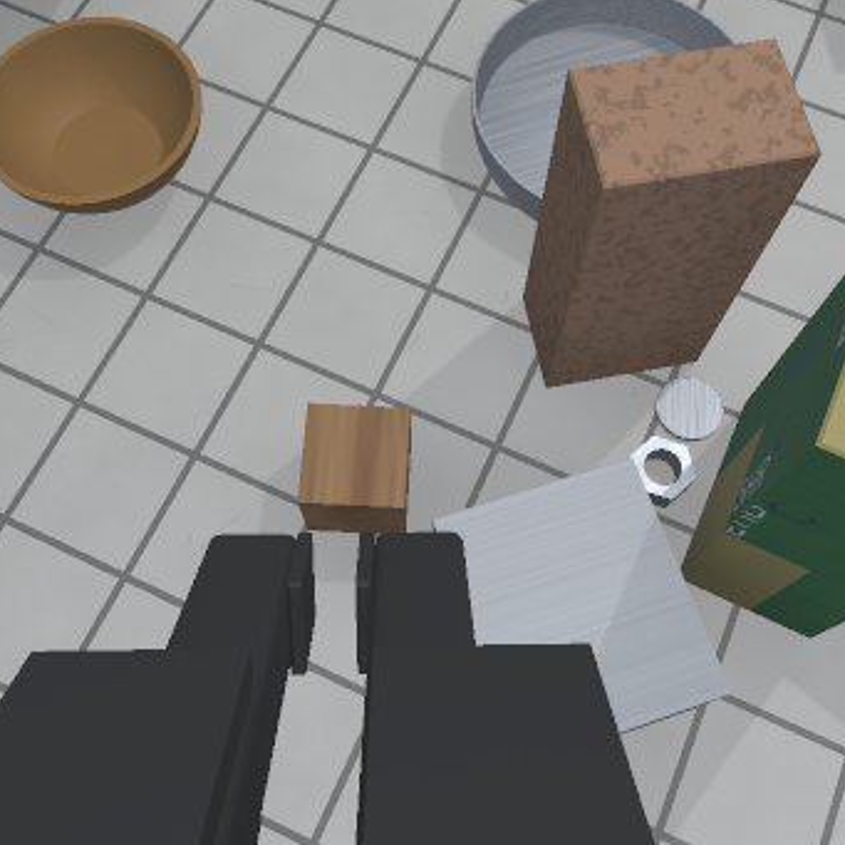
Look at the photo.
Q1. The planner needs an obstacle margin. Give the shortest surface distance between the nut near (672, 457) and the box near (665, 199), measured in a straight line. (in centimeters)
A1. 3

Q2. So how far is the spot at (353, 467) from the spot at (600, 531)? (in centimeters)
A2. 8

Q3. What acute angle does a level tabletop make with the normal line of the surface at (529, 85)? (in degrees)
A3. 90

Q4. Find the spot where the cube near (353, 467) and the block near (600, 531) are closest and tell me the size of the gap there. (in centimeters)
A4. 1

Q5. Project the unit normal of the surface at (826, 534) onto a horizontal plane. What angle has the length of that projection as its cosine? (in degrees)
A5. 0

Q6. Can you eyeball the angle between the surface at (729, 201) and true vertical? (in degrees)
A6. 0

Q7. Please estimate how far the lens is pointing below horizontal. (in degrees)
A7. 69

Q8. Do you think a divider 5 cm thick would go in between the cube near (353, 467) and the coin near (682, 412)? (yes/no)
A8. Yes

